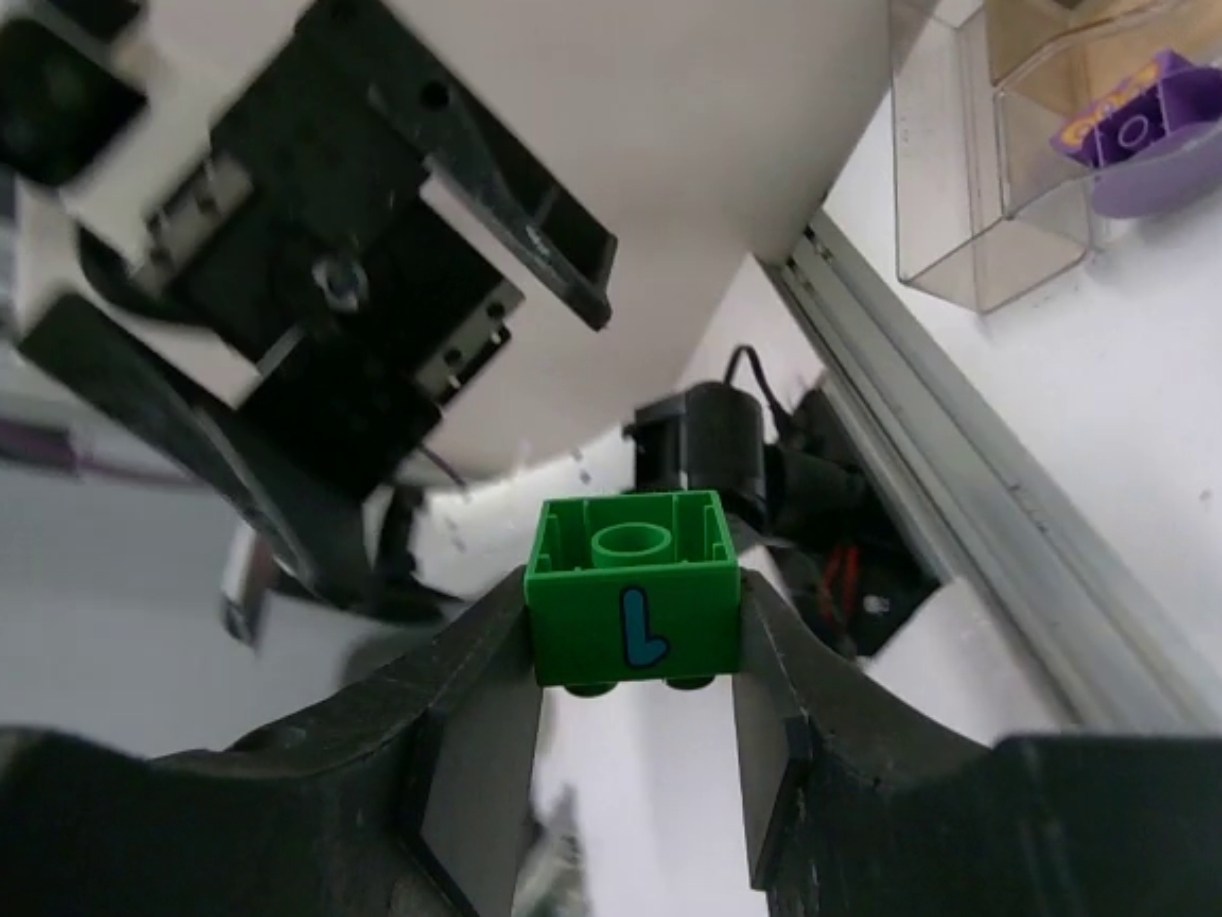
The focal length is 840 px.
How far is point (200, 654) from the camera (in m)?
2.67
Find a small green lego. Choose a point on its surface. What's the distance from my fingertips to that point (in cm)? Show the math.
Where the fingertips would meet: pixel (639, 587), depth ≈ 14.9 cm
Small green lego: pixel (633, 576), depth ≈ 12.2 cm
Forward = object depth - fingertip depth = 12.2 - 14.9 = -2.7 cm
Right of the fingertips ≈ 0.0 cm
Down from the fingertips ≈ -0.5 cm
Total distance = √(forward² + right² + down²) = √((-2.7)² + 0.0² + (-0.5)²) = 2.7 cm
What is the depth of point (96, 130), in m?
0.22
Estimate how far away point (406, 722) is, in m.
0.08
